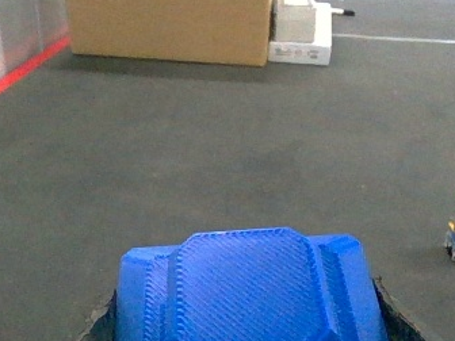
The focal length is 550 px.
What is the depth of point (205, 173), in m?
0.77
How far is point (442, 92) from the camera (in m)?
1.09
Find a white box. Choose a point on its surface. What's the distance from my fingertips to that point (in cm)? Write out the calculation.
Where the fingertips would meet: at (242, 318), depth ≈ 10.0 cm
White box: at (294, 0), depth ≈ 127.5 cm
Forward = object depth - fingertip depth = 127.5 - 10.0 = 117.5 cm
Right of the fingertips ≈ 22.3 cm
Down from the fingertips ≈ -47.7 cm
Total distance = sqrt(forward^2 + right^2 + down^2) = sqrt(117.5^2 + 22.3^2 + (-47.7)^2) = 128.8 cm
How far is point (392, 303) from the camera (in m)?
0.08
